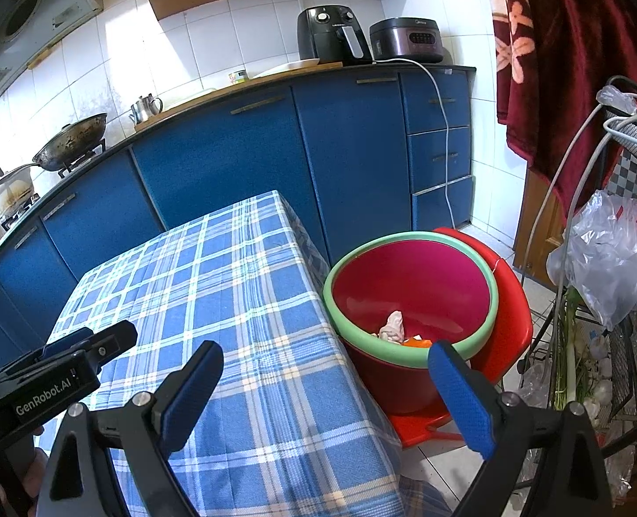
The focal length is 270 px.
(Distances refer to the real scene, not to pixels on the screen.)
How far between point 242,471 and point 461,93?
48.89 inches

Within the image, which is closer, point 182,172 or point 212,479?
point 212,479

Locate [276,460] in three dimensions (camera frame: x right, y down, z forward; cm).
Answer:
(-3.2, 14.5, 15.3)

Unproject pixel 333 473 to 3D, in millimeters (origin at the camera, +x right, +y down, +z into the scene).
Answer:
(9, 145, 140)

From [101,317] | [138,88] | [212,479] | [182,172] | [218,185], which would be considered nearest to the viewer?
[212,479]

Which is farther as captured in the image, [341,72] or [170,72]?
[170,72]

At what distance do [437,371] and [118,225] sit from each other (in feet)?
2.676

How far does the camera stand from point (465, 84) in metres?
0.811

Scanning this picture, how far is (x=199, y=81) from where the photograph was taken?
0.884 metres

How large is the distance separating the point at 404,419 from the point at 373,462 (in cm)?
31.3

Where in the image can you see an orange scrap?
[416,342]

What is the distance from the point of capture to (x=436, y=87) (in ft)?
2.388

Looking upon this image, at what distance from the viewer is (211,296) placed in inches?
12.44

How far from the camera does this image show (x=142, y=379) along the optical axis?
0.226 meters

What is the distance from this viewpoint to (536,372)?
0.421 metres

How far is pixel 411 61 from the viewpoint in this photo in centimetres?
67.8

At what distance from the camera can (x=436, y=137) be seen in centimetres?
89.1

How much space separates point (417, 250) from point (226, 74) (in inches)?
42.27
